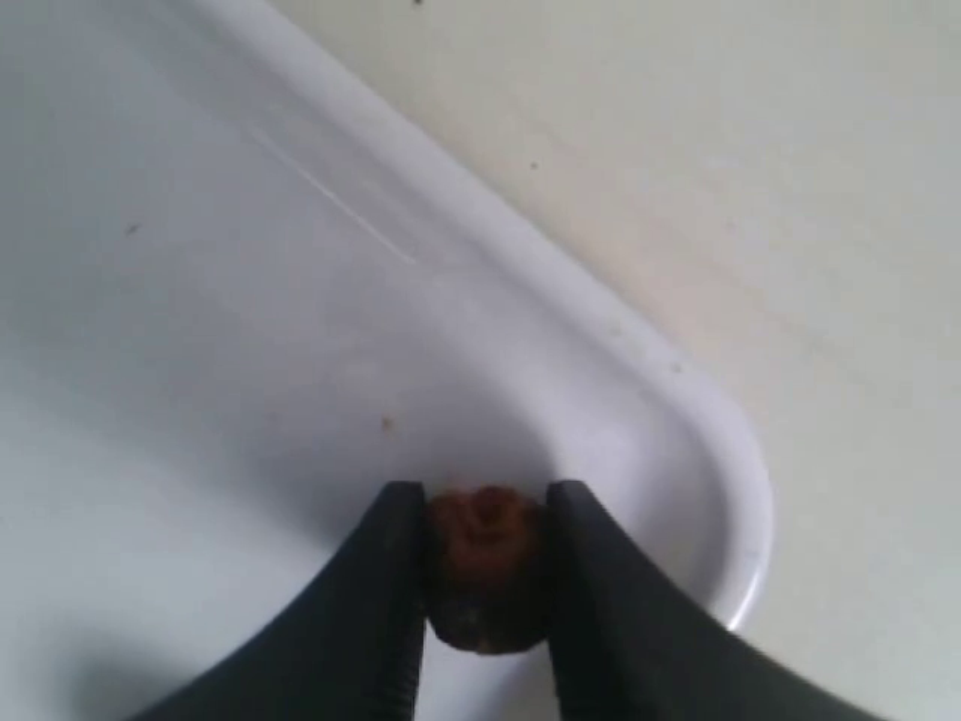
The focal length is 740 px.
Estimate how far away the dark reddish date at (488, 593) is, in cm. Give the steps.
True size ~ 2.5 cm
Opposite edges: (488, 487), (488, 654)
Apparent size = 654 - 487 = 167 px
Depth = focal length * true size / apparent size = 740 * 2.5 / 167 = 11.1 cm
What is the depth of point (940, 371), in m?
0.133
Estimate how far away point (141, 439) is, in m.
0.127
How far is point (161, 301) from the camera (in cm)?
12.5
